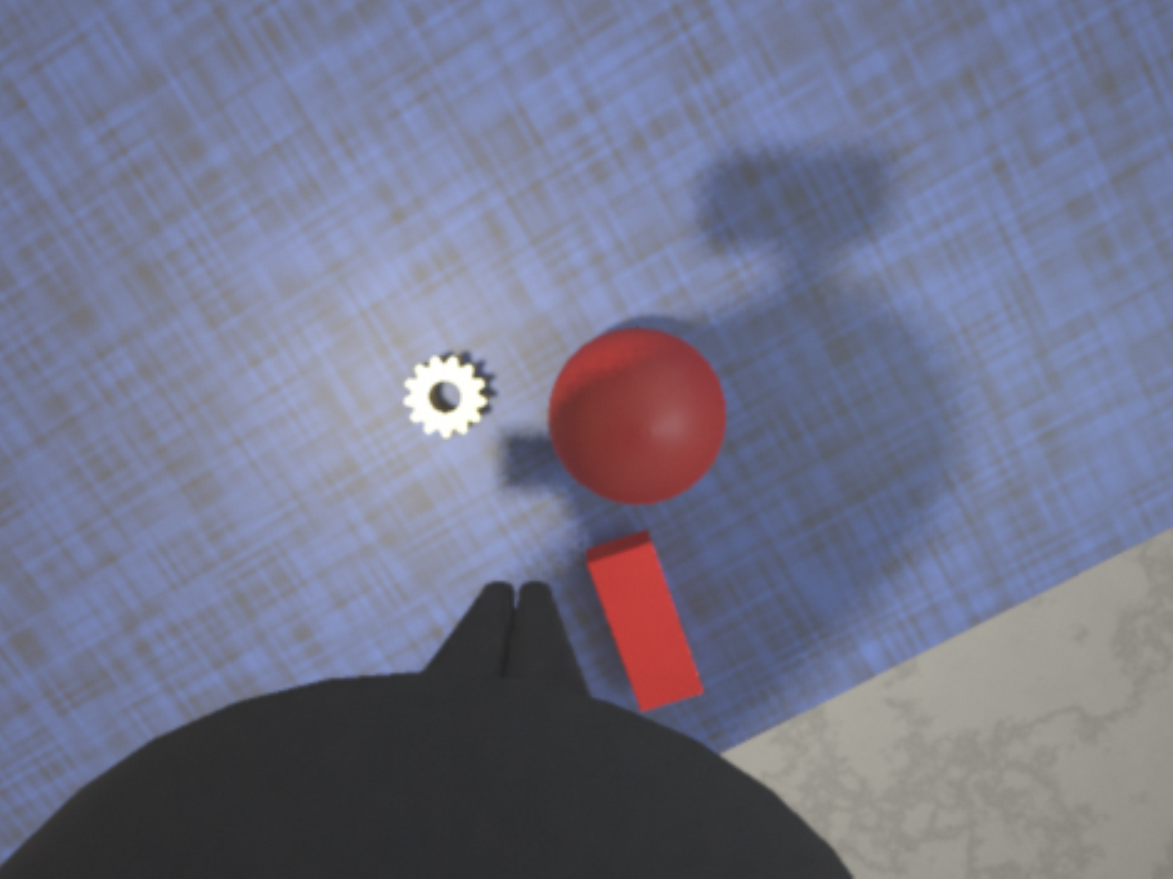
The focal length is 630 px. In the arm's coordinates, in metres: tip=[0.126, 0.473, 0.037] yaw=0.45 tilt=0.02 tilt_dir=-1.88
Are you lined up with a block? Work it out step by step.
Block: at (642, 619)
Where the gripper would land: (536, 510)
Error right in the image ≈ 0.034 m
Error up in the image ≈ -0.032 m
Image right, in the arm's axes = (cos(yaw), sin(yaw)) = (cos(0.45), sin(0.45)) = (0.900, 0.435)
Image up, in the arm's axes = (-sin(yaw), cos(yaw)) = (-0.435, 0.900)
Move = error right × image right + error up × image up = 0.034 × (0.900, 0.435) + (-0.032) × (-0.435, 0.900) = (0.045, -0.014) m
Goal = tip + move = (0.126, 0.473) + (0.045, -0.014) = (0.171, 0.459) m
Length of the move = √(0.045² + (-0.014)²) = 0.047 m
Lined up (within 0.02 m)? 0.047 ≥ 0.02, so no
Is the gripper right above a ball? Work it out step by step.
Ball: at (637, 415)
Where the gripper would land: (536, 510)
Error right in the image ≈ 0.028 m
Error up in the image ≈ 0.040 m
Image right, in the arm's axes = (cos(yaw), sin(yaw)) = (cos(0.45), sin(0.45)) = (0.900, 0.435)
Image up, in the arm's axes = (-sin(yaw), cos(yaw)) = (-0.435, 0.900)
Move = error right × image right + error up × image up = 0.028 × (0.900, 0.435) + 0.040 × (-0.435, 0.900) = (0.008, 0.048) m
Goal = tip + move = (0.126, 0.473) + (0.008, 0.048) = (0.134, 0.521) m
Length of the move = √(0.008² + 0.048²) = 0.049 m
Lined up (within 0.02 m)? 0.049 ≥ 0.02, so no
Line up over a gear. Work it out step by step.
Gear: at (436, 408)
Where the gripper would land: (536, 510)
Error right in the image ≈ -0.031 m
Error up in the image ≈ 0.035 m
Image right, in the arm's axes = (cos(yaw), sin(yaw)) = (cos(0.45), sin(0.45)) = (0.900, 0.435)
Image up, in the arm's axes = (-sin(yaw), cos(yaw)) = (-0.435, 0.900)
Move = error right × image right + error up × image up = -0.031 × (0.900, 0.435) + 0.035 × (-0.435, 0.900) = (-0.043, 0.018) m
Goal = tip + move = (0.126, 0.473) + (-0.043, 0.018) = (0.083, 0.491) m
Length of the move = √((-0.043)² + 0.018²) = 0.047 m
Lined up before the move (within 0.02 m)? 0.047 ≥ 0.02, so no
